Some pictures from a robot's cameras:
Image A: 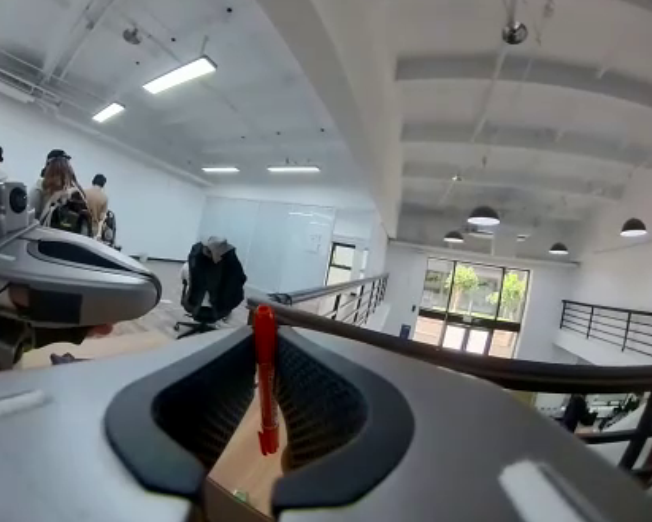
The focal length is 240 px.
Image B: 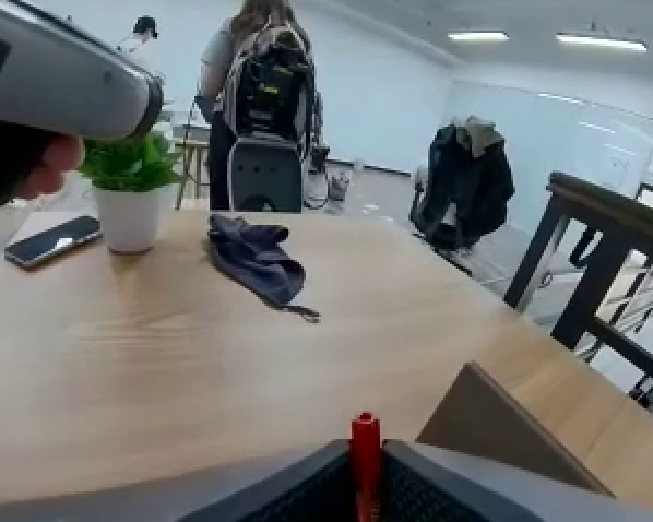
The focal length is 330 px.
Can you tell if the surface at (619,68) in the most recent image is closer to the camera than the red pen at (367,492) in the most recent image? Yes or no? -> No
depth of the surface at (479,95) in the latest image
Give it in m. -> 4.96m
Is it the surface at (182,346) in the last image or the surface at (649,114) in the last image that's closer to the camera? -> The surface at (182,346) in the last image
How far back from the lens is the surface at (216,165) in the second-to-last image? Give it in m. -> 5.11m
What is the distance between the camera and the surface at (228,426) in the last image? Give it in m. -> 0.24m
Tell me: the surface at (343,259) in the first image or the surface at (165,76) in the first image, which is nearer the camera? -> The surface at (165,76) in the first image
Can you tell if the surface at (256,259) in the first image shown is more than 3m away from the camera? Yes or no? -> Yes
